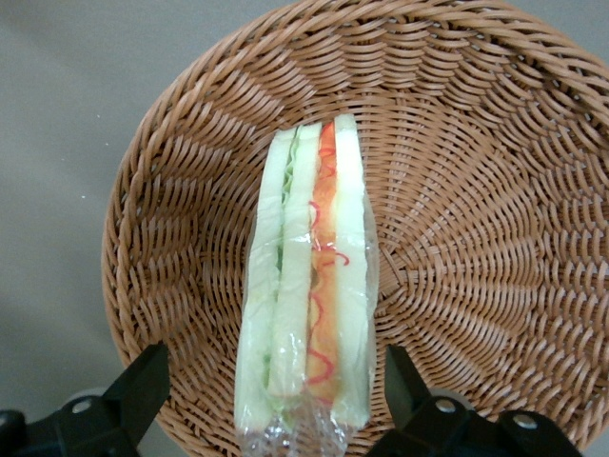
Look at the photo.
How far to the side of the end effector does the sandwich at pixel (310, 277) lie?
0.014m right

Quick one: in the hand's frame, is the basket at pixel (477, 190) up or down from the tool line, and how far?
0.067m up

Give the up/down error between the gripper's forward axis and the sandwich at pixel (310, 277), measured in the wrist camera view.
0.037m up

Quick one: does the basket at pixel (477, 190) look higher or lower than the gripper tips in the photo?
higher

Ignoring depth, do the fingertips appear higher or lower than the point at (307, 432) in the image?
higher

